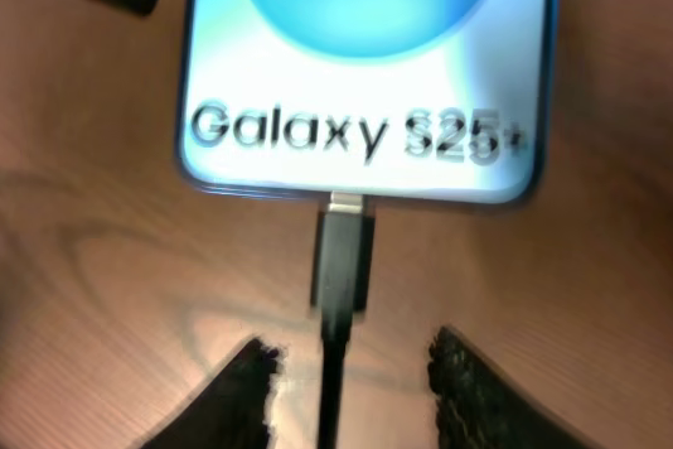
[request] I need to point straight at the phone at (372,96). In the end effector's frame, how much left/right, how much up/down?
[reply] Right by 0.3 inches and up by 2.4 inches
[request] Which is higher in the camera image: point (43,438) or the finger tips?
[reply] The finger tips
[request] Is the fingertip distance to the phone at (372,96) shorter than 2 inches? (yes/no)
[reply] No
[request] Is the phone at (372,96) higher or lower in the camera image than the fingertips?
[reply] Higher
